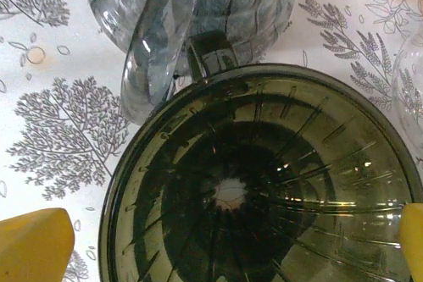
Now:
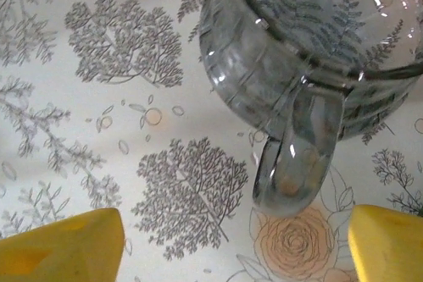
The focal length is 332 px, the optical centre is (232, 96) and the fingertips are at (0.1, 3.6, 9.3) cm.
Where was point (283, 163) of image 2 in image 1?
[137, 58]
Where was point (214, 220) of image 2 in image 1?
[98, 158]
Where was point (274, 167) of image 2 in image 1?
[131, 63]
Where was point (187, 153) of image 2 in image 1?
[72, 92]
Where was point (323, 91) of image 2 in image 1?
out of view
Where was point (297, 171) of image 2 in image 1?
[150, 65]
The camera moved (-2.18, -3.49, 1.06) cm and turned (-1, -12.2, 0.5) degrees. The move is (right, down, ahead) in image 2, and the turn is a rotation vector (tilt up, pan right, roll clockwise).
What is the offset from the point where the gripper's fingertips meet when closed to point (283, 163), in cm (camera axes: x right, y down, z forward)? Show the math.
Same point in image 1: (137, 58)
Lens distortion: small
Corrected for the turn = (137, 58) rotated by (1, 12.2, -0.5) degrees = (210, 54)
Parallax in y = 54 − 163 = -109 px
Pixels from centre = 54 − 96 = -42 px
Depth = (focal length × move down − pixels from centre × move ahead) / parallax = (332 × (-3.49) − (-42) × 1.06) / (-109) = (-1158.68 − (-44.52)) / (-109) = -1114.16 / (-109) = 10.2 cm
Right of the camera = (x − centre x) × depth / focal length = (283 − 232) × 10.2 / 332 = 1.6 cm
Down from the camera = (y − centre y) × depth / focal length = (163 − 96) × 10.2 / 332 = 2.1 cm
From the fingertips = (right, down, depth) − fingertips = (1.6, 2.1, 10.2) − (0.1, 3.6, 9.3) = (1.5, -1.5, 0.9) cm
If I closed now, would that point be between the fingertips? maybe
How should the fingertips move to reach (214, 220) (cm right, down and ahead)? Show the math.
Same point in image 1: (98, 158)
Lens distortion: small
Corrected for the turn = (98, 158) rotated by (1, 12.2, -0.5) degrees = (176, 149)
Parallax in y = 149 − 220 = -71 px
Pixels from centre = 149 − 96 = 53 px
Depth = (focal length × move down − pixels from centre × move ahead) / parallax = (332 × (-3.49) − 53 × 1.06) / (-71) = (-1158.68 − 56.18) / (-71) = -1214.86 / (-71) = 17.1 cm
Right of the camera = (x − centre x) × depth / focal length = (214 − 232) × 17.1 / 332 = -0.9 cm
Down from the camera = (y − centre y) × depth / focal length = (220 − 96) × 17.1 / 332 = 6.4 cm
From the fingertips = (right, down, depth) − fingertips = (-0.9, 6.4, 17.1) − (0.1, 3.6, 9.3) = (-1.0, 2.8, 7.8) cm
If I closed now, would that point be between the fingertips? no
